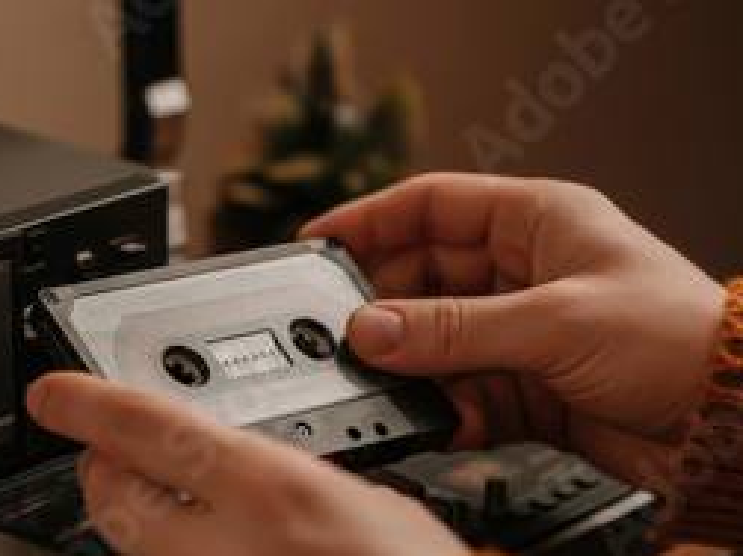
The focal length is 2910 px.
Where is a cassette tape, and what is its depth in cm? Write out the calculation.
Location: (250, 350)
Endpoints: (45, 291), (454, 409)
Apparent span = √((454 − 45)² + (409 − 291)²) = 426 px
Real span ≈ 11.5 cm
Depth = focal length × real span ÷ apparent span = 2910 × 11.5 ÷ 426 = 78.6 cm
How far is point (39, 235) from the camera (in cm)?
81.0
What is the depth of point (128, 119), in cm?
106.9
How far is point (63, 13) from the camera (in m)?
1.075
